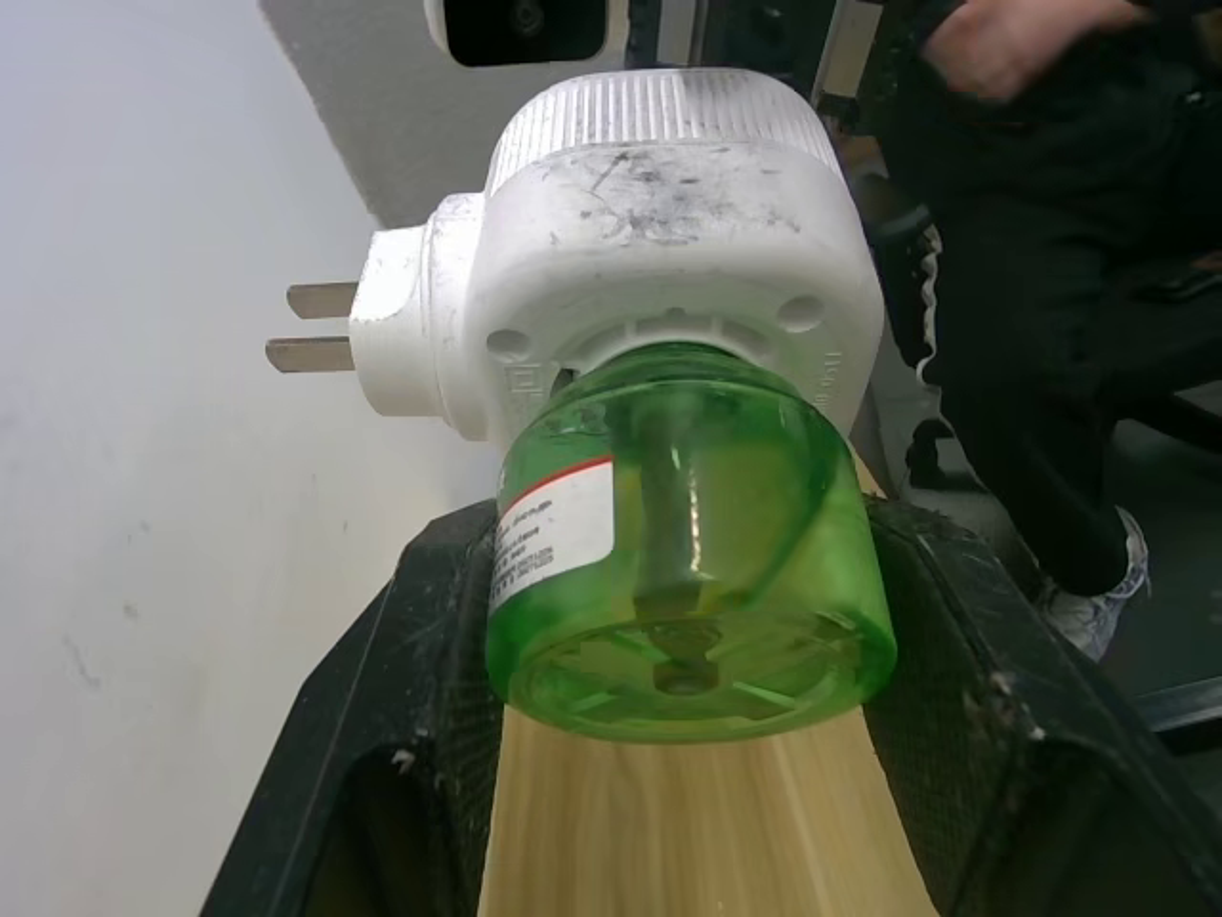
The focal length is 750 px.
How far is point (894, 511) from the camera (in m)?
0.078
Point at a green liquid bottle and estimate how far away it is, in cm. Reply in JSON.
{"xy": [690, 583], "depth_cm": 6.3}
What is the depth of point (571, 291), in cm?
9.0
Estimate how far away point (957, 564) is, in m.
0.070
